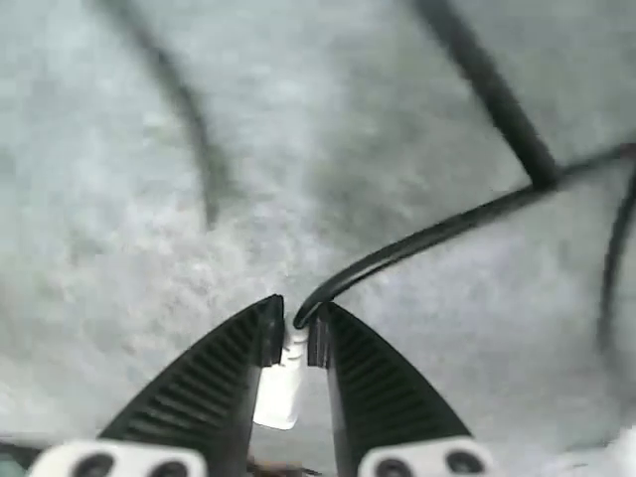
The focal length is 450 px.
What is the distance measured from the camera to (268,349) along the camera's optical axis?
112 mm

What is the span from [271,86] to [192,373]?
2.69 inches

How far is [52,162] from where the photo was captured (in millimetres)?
131

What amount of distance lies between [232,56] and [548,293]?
12.0 cm

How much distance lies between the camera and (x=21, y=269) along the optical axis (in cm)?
15.8

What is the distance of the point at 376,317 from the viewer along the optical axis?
16.0cm

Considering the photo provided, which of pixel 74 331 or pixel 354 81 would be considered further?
pixel 74 331

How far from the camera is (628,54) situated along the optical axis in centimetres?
9.9

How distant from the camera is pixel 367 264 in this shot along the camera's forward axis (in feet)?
0.47

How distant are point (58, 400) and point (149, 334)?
7.4 centimetres

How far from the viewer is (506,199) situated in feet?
0.41

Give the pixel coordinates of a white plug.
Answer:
(280, 386)

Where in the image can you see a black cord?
(417, 239)

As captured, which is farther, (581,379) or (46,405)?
(46,405)

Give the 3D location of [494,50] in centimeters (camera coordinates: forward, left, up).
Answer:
(10.1, -4.0, 4.1)

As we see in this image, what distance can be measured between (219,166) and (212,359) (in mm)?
53

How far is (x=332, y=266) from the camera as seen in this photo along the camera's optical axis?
146 mm

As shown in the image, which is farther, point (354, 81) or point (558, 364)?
point (558, 364)

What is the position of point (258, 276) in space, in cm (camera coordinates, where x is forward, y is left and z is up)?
(15.1, 1.8, -1.4)
